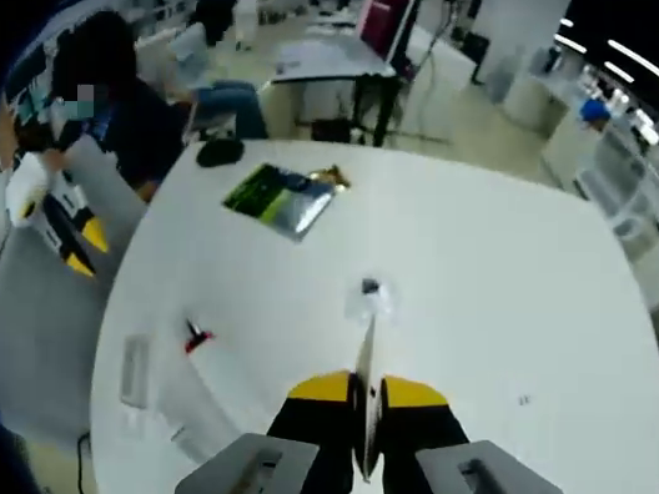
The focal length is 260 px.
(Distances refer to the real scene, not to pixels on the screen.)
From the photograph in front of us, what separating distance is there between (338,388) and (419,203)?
0.38m

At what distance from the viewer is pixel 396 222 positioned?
393 mm

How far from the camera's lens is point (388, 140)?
183.0 cm

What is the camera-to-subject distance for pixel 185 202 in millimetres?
400

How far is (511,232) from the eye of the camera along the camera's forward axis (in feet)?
1.32

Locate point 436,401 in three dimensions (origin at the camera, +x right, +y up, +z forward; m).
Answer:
(0.037, -0.057, 0.079)

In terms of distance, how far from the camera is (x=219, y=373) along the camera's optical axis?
8.89 inches

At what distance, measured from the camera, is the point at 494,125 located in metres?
2.34

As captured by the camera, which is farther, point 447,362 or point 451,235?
point 451,235

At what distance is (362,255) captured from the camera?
0.36 meters

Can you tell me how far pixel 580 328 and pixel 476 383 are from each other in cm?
26.1

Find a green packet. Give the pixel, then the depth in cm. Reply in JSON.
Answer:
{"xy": [280, 195], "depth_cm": 40.8}

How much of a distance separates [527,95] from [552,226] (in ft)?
9.99

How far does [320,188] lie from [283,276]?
6.32 inches

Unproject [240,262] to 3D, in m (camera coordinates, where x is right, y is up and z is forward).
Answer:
(-0.120, -0.020, 0.340)

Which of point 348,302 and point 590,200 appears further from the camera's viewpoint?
point 590,200

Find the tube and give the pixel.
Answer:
(365, 359)

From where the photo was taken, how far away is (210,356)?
0.23 m

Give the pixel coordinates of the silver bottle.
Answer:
(134, 369)

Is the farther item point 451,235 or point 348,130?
point 348,130
